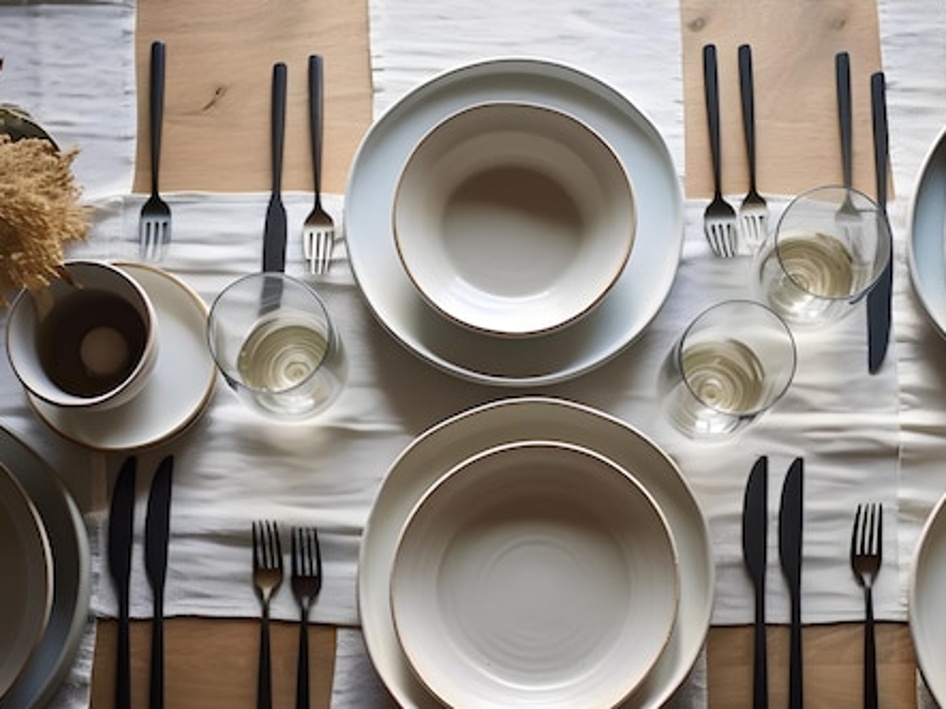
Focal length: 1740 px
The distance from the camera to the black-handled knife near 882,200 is 4.6 ft.
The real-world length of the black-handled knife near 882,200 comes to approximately 0.8 ft.
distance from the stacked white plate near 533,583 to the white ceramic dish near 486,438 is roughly 0.4 ft
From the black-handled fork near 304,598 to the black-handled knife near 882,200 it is 1.8 ft.
